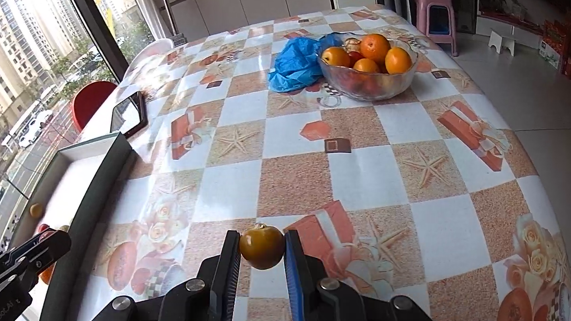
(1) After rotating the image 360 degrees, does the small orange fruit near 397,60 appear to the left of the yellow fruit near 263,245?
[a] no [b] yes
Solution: a
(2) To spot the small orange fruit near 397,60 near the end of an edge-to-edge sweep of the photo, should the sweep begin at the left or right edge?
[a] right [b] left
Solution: b
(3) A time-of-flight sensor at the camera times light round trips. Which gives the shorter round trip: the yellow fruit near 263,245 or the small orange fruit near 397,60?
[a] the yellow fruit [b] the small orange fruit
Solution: a
